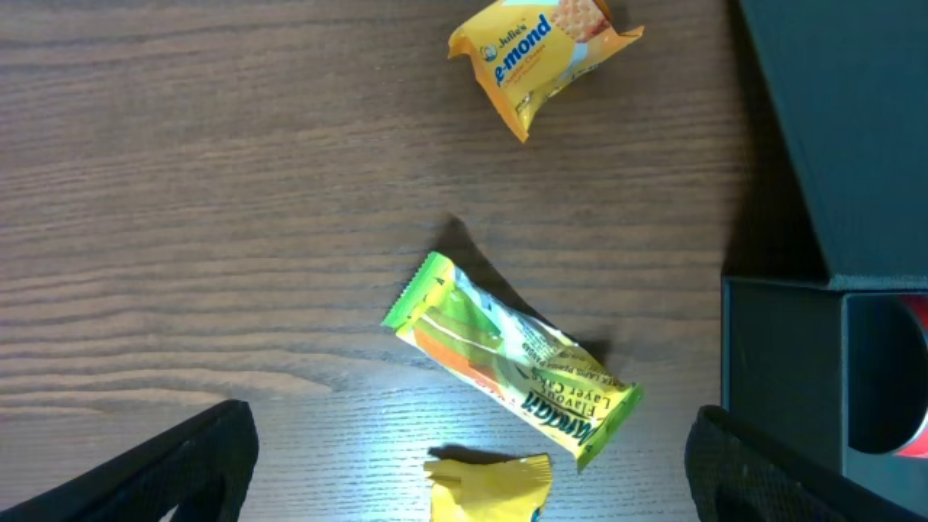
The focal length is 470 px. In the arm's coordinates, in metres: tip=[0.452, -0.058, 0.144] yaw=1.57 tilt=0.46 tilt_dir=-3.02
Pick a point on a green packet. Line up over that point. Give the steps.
Green packet: pixel (508, 354)
Spot straight below the gripper: (482, 333)
Offset right in the picture ≈ 0.013 m
Offset up in the picture ≈ -0.010 m
Picture right, in the arm's axes = (cos(yaw), sin(yaw)) = (cos(1.57), sin(1.57)) = (0.001, 1.000)
Picture up, in the arm's axes = (-sin(yaw), cos(yaw)) = (-1.000, 0.001)
Move = offset right * picture right + offset up * picture up = 0.013 * (0.001, 1.000) + (-0.010) * (-1.000, 0.001) = (0.010, 0.013) m
Goal = tip + move = (0.452, -0.058) + (0.010, 0.013) = (0.462, -0.045) m
Length of the move = sqrt(0.010^2 + 0.013^2) = 0.016 m
Lined up before moving (within 0.02 m)? 0.016 < 0.02, so yes
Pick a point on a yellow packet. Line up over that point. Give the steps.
Yellow packet: pixel (482, 492)
Spot straight below the gripper: (482, 333)
Offset right in the picture ≈ 0.001 m
Offset up in the picture ≈ -0.078 m
Picture right, in the arm's axes = (cos(yaw), sin(yaw)) = (cos(1.57), sin(1.57)) = (0.001, 1.000)
Picture up, in the arm's axes = (-sin(yaw), cos(yaw)) = (-1.000, 0.001)
Move = offset right * picture right + offset up * picture up = 0.001 * (0.001, 1.000) + (-0.078) * (-1.000, 0.001) = (0.078, 0.001) m
Goal = tip + move = (0.452, -0.058) + (0.078, 0.001) = (0.530, -0.057) m
Length of the move = sqrt(0.078^2 + 0.001^2) = 0.078 m
Lined up before moving (within 0.02 m)? 0.078 >= 0.02, so no
